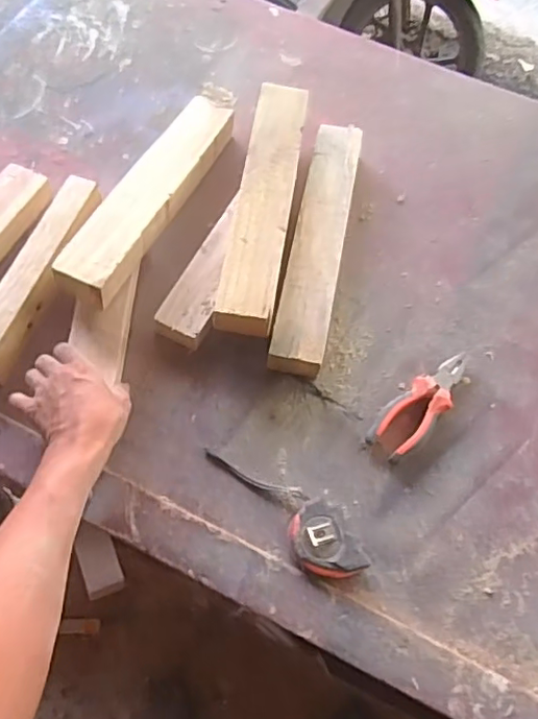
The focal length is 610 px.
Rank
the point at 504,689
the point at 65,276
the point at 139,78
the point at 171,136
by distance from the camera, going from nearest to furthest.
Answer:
1. the point at 504,689
2. the point at 65,276
3. the point at 171,136
4. the point at 139,78

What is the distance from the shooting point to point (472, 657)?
0.62 metres

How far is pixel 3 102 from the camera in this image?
2.909ft

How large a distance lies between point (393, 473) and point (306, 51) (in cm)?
70.4

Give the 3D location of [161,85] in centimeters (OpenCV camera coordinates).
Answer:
(-16.6, -42.3, 93.0)

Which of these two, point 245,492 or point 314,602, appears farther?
point 245,492

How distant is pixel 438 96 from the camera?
3.124 feet

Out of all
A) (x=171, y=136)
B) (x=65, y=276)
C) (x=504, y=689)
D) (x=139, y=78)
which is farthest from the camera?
(x=139, y=78)

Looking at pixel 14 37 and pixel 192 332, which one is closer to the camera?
pixel 192 332

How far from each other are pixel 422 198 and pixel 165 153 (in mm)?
359

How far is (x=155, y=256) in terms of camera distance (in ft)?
2.61

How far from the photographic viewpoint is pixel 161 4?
101.4 cm

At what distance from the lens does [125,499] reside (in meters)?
0.64

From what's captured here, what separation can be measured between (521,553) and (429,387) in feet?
0.66

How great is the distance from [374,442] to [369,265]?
0.809 ft

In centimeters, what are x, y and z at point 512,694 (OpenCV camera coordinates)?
(23.1, 31.7, 59.5)

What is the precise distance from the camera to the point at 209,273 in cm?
74.4

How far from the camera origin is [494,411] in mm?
731

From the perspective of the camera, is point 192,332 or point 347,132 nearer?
point 192,332

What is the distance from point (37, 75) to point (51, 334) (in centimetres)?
44.2

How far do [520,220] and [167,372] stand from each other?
540mm

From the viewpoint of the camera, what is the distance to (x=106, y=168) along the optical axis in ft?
2.78

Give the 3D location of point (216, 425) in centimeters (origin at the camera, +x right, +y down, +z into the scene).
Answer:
(-6.0, 7.5, 70.3)
